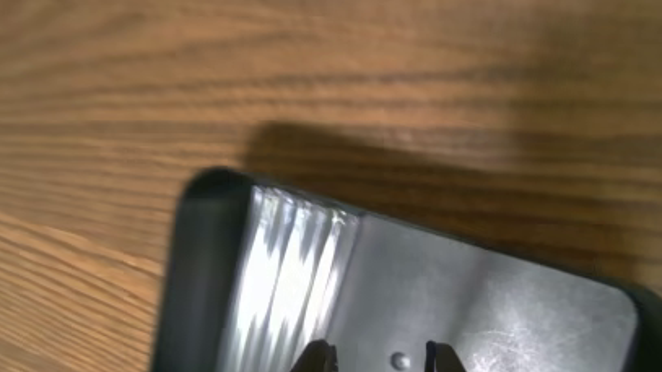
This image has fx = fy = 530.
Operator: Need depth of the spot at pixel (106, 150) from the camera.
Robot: ~28.6 cm
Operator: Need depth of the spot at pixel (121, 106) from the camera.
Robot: ~28.1 cm
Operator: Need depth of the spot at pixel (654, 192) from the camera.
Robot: ~17.9 cm
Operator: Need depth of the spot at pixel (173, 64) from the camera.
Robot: ~26.7 cm
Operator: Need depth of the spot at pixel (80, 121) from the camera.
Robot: ~29.3 cm
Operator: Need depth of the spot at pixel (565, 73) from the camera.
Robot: ~19.1 cm
